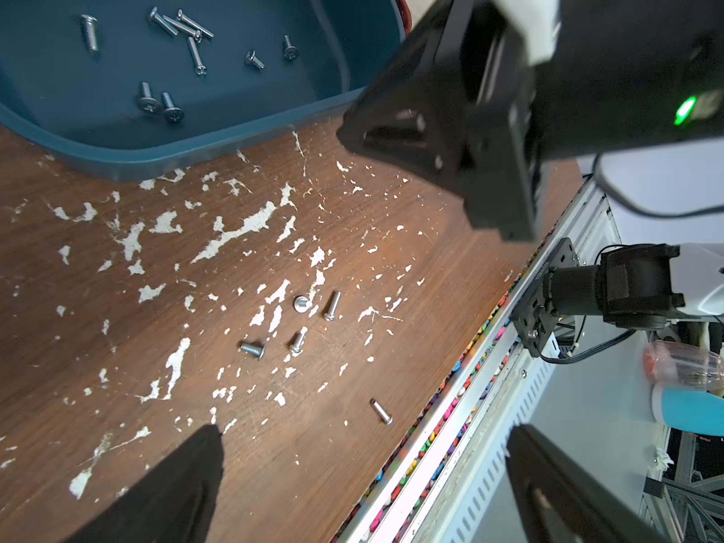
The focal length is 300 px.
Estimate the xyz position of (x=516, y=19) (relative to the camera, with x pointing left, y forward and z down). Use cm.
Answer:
(-3.9, 7.7, -6.0)

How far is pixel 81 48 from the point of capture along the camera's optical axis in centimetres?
17.0

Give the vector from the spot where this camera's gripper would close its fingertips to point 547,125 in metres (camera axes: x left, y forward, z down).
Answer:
(-0.060, 0.002, -0.093)

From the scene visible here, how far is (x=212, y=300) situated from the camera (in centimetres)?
20.1

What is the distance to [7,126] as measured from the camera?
110 mm

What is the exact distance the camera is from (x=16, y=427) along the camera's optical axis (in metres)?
0.15

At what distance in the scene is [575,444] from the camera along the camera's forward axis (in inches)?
17.66

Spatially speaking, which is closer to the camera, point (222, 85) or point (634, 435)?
point (222, 85)

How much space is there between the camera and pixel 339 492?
24.2 cm

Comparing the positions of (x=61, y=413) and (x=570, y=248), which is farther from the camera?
(x=570, y=248)

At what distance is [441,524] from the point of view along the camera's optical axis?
0.29m

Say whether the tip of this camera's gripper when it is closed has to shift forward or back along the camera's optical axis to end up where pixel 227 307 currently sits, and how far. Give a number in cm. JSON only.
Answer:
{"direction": "forward", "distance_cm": 11.0}

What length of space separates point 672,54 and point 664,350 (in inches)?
33.04

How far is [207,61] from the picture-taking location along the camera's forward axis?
207mm

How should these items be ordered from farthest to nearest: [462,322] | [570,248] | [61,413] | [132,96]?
[570,248]
[462,322]
[132,96]
[61,413]

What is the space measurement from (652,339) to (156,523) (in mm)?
923

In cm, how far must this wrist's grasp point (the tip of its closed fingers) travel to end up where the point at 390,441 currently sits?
20.2

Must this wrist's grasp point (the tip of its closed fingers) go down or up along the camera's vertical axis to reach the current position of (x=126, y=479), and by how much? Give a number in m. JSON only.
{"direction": "down", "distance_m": 0.059}

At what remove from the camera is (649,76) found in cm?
7.7

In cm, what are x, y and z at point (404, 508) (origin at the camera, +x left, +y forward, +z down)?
(-3.8, 27.5, 19.9)

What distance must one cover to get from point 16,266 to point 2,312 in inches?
0.85

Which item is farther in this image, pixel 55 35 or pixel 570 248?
pixel 570 248

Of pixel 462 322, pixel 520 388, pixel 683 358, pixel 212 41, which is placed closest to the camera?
pixel 212 41

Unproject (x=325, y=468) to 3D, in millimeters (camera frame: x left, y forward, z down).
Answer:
(28, 236, 141)

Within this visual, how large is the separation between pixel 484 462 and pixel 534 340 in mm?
157

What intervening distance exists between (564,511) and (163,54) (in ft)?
0.92

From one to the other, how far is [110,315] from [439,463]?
0.976ft
